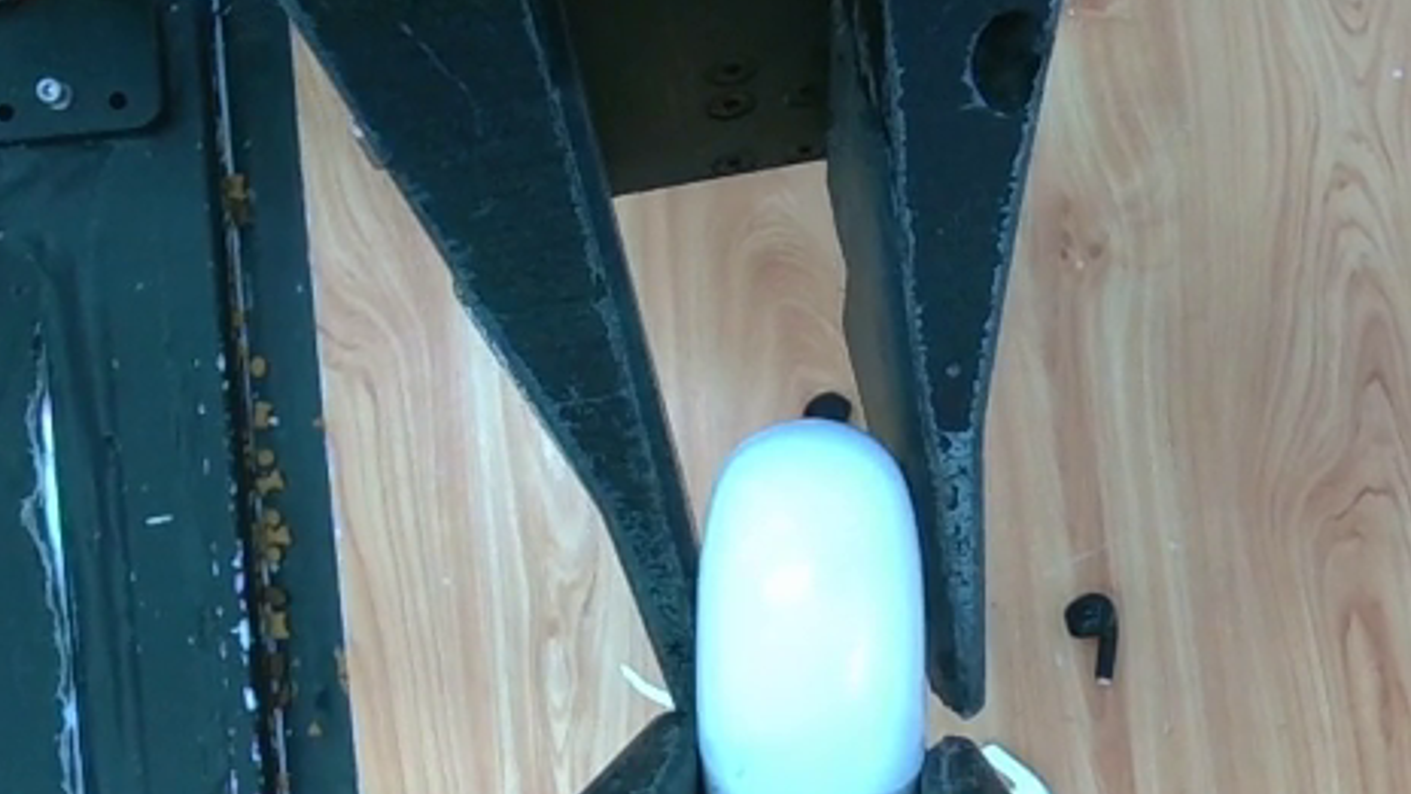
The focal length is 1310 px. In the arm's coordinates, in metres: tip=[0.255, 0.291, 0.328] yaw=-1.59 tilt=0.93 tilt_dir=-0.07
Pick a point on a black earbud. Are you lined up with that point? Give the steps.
Black earbud: at (1093, 609)
Spot straight below the gripper: (816, 752)
Gap right in the picture ~ 0.097 m
Gap up in the picture ~ 0.027 m
Picture right, in the arm's axes = (cos(yaw), sin(yaw)) = (cos(-1.59), sin(-1.59)) = (-0.019, -1.000)
Picture up, in the arm's axes = (-sin(yaw), cos(yaw)) = (1.000, -0.019)
Move = gap right * picture right + gap up * picture up = 0.097 * (-0.019, -1.000) + 0.027 * (1.000, -0.019) = (0.025, -0.098) m
New position = tip + move = (0.255, 0.291) + (0.025, -0.098) = (0.280, 0.193) m
Distance to move = sqrt(0.025**2 + (-0.098)**2) = 0.101 m
Lined up (within 0.02 m)? 0.101 >= 0.02, so no
